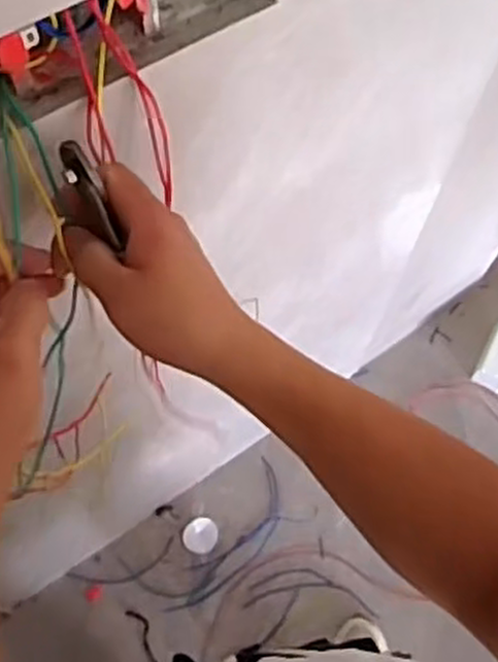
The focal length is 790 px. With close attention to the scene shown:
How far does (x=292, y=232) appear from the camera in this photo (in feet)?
2.700

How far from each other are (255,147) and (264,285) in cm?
29.0

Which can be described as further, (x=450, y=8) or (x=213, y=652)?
(x=213, y=652)

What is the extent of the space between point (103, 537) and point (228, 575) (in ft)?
0.827

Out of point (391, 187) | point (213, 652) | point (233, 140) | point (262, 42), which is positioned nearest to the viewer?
point (262, 42)

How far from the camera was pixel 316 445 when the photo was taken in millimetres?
489

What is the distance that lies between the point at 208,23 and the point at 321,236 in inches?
16.67

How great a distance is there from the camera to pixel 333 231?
2.931 feet

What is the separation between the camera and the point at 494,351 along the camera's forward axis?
167.2 cm

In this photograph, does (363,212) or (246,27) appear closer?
(246,27)

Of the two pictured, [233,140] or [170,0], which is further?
[233,140]

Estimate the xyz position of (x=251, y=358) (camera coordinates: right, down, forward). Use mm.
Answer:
(2, 15, 479)

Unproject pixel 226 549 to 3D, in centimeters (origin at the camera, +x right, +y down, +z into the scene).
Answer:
(-4.2, 41.8, 161.6)

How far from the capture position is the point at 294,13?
1.644 ft

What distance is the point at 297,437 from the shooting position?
0.489 metres

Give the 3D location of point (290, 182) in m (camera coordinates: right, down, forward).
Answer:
(0.039, -0.139, 0.730)

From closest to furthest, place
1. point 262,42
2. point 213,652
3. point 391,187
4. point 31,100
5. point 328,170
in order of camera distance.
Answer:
1. point 31,100
2. point 262,42
3. point 328,170
4. point 391,187
5. point 213,652

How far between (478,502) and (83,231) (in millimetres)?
275

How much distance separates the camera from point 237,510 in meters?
1.619

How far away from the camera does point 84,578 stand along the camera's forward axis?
61.92 inches

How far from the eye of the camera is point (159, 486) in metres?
1.610

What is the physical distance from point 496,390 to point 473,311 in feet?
0.599

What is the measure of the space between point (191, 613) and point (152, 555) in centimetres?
13.4
